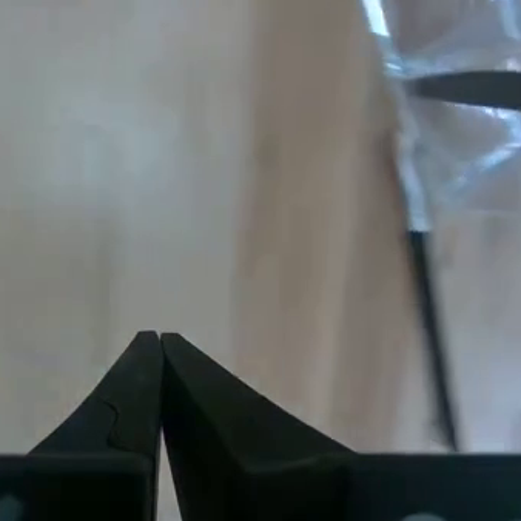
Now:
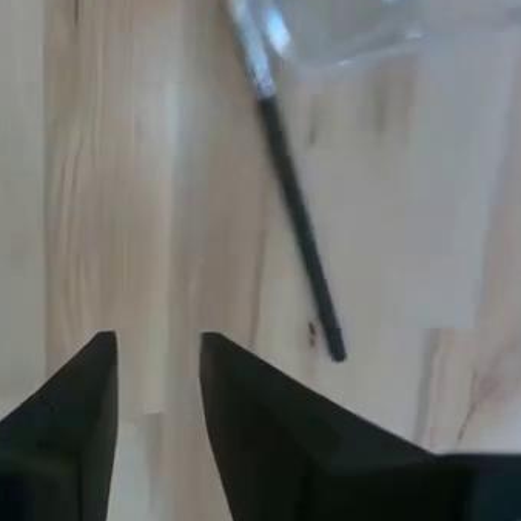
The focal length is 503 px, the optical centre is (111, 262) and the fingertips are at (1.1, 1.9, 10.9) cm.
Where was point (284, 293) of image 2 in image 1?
[414, 389]
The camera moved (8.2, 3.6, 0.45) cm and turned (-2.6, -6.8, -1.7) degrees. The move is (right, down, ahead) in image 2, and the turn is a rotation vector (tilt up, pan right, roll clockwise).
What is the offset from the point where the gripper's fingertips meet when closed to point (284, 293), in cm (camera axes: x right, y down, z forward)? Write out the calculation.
Match in image 1: (414, 389)
Lens distortion: small
Corrected for the turn = (414, 389) rotated by (2.6, 6.8, 1.7) degrees = (494, 385)
Disparity in x = 494 - 284 = 210 px
Pixels from centre = 494 - 111 = 383 px
Depth = (focal length * move right - pixels from centre * move ahead) / disparity = (503 * 8.2 - 383 * 0.45) / 210 = (4124.6 - 172.35) / 210 = 3952.25 / 210 = 18.8 cm
Right of the camera = (x - centre x) * depth / focal length = (284 - 111) * 18.8 / 503 = 6.5 cm
Down from the camera = (y - centre y) * depth / focal length = (293 - 262) * 18.8 / 503 = 1.2 cm
From the fingertips = (right, down, depth) - fingertips = (6.5, 1.2, 18.8) - (1.1, 1.9, 10.9) = (5.4, -0.7, 7.9) cm
Between the fingers? no
